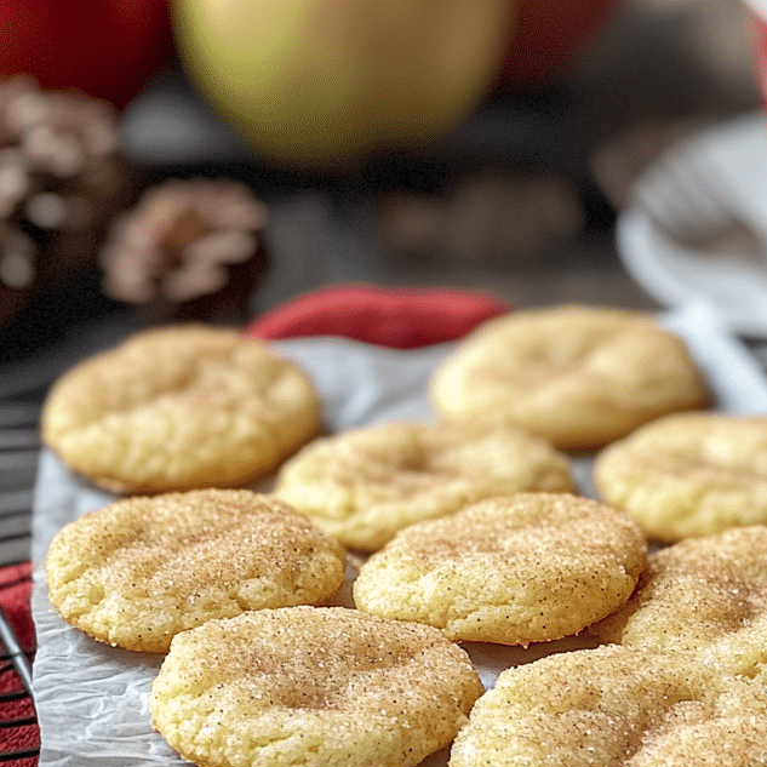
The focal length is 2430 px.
Width-wise, the pine cone at pixel (x=188, y=250) comes in at 4 cm.
The photo places the pine cone at pixel (x=188, y=250) at a depth of 59 cm.
